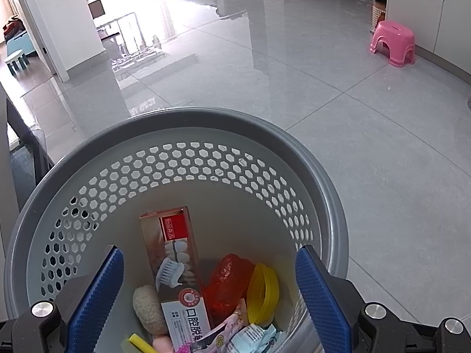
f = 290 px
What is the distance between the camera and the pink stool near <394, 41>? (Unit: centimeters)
144.2
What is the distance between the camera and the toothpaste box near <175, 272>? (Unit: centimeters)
31.5
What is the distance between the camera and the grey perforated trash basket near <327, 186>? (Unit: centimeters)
18.7
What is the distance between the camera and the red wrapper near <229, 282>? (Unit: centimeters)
33.1
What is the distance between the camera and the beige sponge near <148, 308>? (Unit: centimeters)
33.9
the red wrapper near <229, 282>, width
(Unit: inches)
1.9
